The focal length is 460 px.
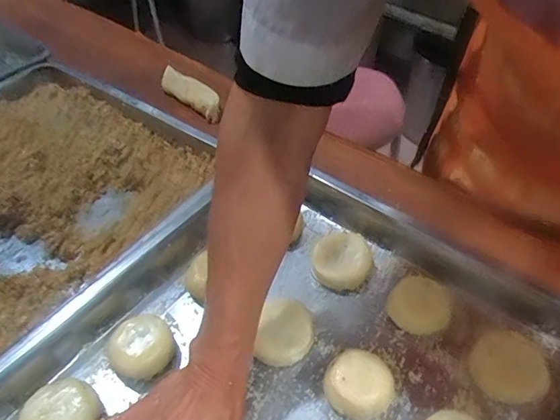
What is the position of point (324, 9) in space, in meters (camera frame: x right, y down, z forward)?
(0.025, -0.112, 0.256)

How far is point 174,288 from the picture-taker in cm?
46.5

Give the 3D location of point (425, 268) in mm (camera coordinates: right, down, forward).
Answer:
(154, 62, 488)

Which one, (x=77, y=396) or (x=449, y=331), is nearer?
(x=77, y=396)

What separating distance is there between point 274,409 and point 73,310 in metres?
0.20

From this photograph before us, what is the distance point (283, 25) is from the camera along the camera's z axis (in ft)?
0.85

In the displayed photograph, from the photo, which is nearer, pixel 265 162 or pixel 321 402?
pixel 265 162

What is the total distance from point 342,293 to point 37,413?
28.5 cm

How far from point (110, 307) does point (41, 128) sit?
327mm

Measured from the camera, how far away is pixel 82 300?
1.341 feet

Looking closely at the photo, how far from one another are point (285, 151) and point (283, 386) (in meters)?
0.21

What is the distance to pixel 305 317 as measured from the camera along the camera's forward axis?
1.376 feet

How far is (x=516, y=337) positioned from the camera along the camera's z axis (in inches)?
16.64

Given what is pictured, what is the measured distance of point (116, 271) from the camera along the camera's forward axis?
431 mm

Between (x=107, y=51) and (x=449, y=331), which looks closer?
(x=449, y=331)

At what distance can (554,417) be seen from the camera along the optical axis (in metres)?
0.37

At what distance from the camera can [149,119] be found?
662 millimetres

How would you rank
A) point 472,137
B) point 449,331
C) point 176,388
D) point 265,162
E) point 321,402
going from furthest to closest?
1. point 472,137
2. point 449,331
3. point 321,402
4. point 176,388
5. point 265,162

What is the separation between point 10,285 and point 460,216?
531 millimetres

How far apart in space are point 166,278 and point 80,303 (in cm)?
8.8

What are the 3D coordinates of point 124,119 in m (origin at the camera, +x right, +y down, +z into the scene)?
(-0.224, -0.131, 0.662)

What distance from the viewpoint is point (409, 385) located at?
0.40m

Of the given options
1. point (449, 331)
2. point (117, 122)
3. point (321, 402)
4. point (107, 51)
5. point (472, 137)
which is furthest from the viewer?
point (107, 51)
